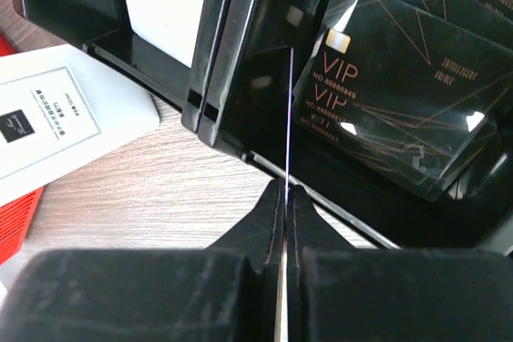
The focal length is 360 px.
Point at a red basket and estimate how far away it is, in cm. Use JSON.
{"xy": [16, 214], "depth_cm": 42.0}
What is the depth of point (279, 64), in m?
0.159
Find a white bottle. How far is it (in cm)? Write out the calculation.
Location: (69, 109)
Edge pixels: (27, 52), (82, 165)
Apparent size = √((82 - 27)² + (165 - 52)²) = 126 px
Real size ≈ 7.3 cm
Depth = focal length × real size / apparent size = 360 × 7.3 / 126 = 20.9 cm
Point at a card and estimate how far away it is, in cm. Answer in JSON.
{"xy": [165, 2], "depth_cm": 19.5}
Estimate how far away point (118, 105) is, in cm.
24.8
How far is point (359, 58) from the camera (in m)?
0.170
